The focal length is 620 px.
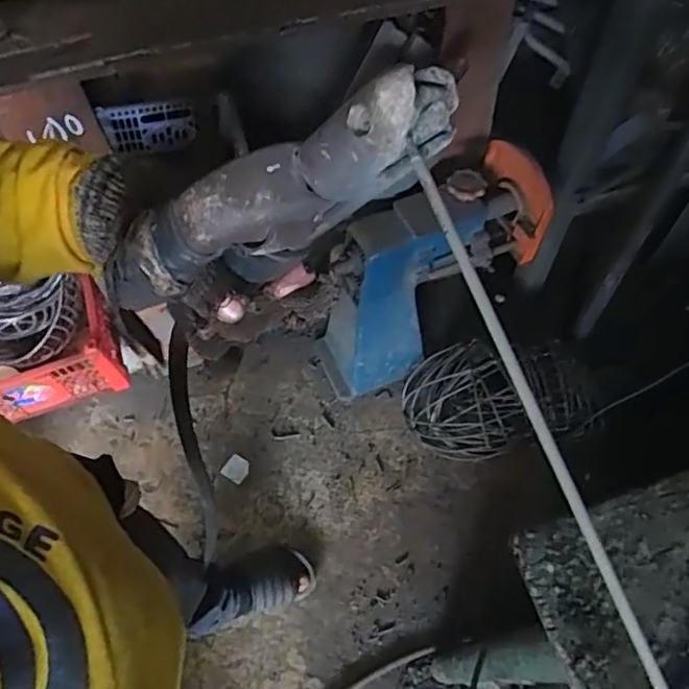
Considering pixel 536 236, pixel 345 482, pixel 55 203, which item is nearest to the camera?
pixel 55 203

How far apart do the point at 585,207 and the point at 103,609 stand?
1156mm

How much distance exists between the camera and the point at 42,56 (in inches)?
29.64

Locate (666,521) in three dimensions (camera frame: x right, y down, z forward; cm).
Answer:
(17.9, 9.8, 34.4)

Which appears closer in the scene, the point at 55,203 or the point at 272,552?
the point at 55,203

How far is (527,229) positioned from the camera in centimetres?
110.4

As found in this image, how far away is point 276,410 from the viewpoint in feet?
4.46

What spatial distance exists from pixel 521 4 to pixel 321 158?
3.727 ft

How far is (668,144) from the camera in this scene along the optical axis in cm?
100.3

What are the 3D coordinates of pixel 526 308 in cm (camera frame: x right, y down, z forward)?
(42.8, -8.5, 145.6)

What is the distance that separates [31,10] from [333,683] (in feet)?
3.77

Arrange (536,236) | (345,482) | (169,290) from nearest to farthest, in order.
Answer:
(169,290)
(536,236)
(345,482)

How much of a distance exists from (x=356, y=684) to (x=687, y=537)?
91.3 cm

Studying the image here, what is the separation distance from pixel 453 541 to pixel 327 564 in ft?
0.82

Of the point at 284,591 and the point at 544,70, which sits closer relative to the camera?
the point at 284,591

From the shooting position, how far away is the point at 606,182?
1.14m

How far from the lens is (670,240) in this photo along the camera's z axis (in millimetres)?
1410

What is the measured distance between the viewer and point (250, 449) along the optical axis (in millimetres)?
1314

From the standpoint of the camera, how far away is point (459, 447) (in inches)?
49.81

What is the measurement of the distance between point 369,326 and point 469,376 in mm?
225

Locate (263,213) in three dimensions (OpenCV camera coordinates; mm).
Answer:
(-28, -46, 217)

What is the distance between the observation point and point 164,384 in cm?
140.7
